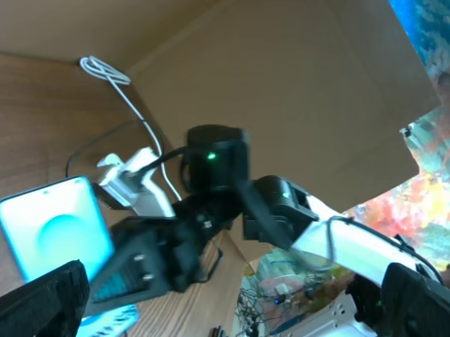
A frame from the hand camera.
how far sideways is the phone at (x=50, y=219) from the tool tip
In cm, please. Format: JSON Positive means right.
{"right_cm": -14.4}

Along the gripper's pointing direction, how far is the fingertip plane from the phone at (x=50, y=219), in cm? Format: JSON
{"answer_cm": 11.8}

